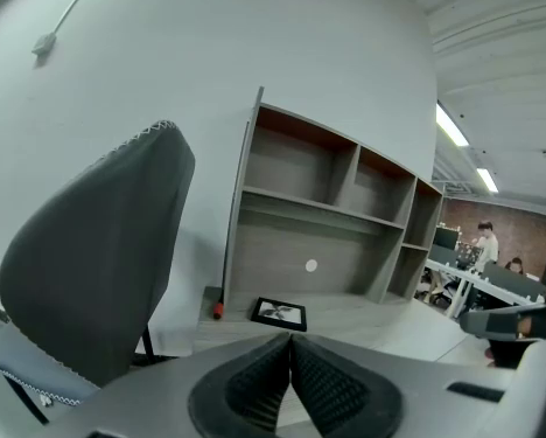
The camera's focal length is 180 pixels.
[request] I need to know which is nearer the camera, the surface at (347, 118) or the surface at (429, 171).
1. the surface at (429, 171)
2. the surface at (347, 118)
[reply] 2
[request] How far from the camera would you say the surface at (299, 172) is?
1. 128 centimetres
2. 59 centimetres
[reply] 2
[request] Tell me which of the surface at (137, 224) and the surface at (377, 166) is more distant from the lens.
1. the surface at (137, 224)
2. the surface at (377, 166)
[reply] 2
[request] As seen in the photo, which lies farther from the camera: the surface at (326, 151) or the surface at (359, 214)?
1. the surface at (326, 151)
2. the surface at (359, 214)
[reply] 1
